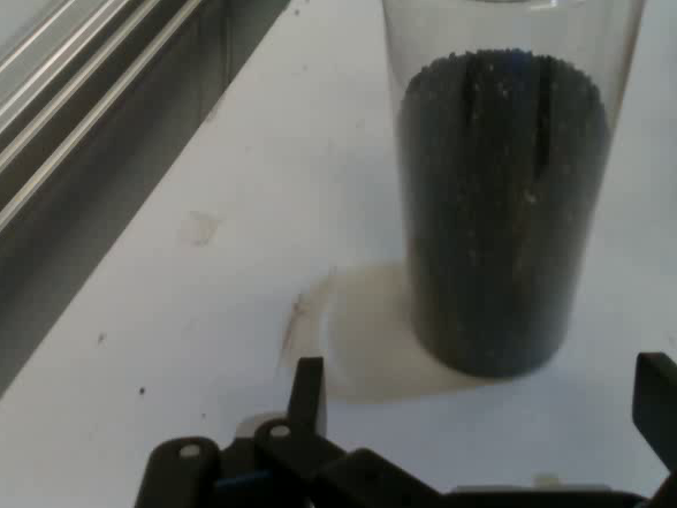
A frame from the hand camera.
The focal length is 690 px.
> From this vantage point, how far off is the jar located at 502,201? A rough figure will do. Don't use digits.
Two hundred six millimetres
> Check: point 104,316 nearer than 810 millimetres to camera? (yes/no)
Yes
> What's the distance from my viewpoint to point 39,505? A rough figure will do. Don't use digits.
Two hundred seventy-three millimetres
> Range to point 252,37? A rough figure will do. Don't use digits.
Eight hundred twenty-six millimetres
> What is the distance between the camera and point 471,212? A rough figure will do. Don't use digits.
Two hundred twelve millimetres
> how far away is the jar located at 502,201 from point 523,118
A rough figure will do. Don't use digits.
Twenty-nine millimetres
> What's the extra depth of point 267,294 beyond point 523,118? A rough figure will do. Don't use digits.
One hundred thirty-four millimetres
